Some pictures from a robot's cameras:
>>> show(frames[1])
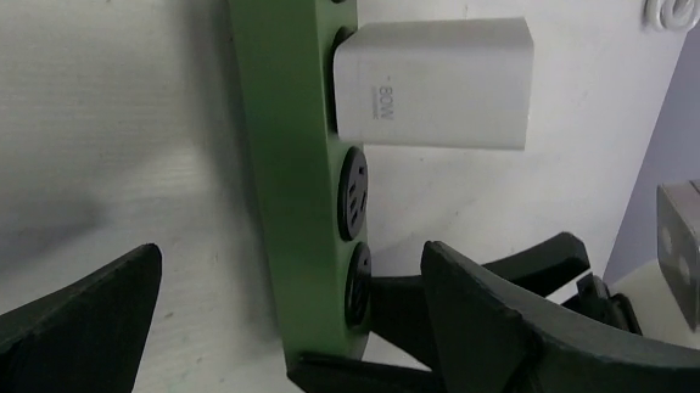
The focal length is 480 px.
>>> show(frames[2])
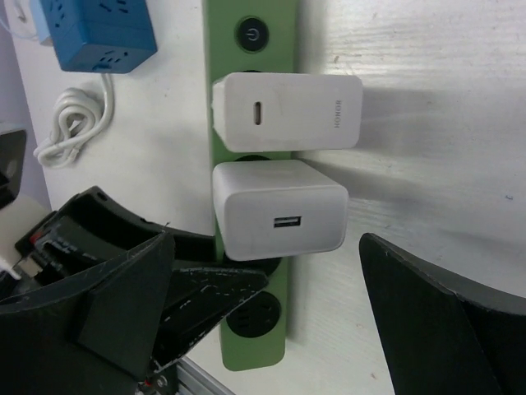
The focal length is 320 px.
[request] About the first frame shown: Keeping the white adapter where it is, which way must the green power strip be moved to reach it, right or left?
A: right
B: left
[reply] A
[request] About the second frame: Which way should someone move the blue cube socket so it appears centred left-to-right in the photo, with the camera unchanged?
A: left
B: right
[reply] B
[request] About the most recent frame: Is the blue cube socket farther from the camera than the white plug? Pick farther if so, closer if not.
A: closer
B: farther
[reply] B
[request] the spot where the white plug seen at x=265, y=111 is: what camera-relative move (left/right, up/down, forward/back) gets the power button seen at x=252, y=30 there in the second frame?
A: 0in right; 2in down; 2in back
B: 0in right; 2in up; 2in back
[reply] A
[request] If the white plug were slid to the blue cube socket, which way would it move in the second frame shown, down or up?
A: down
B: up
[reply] B
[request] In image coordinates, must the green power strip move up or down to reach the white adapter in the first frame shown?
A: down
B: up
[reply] A
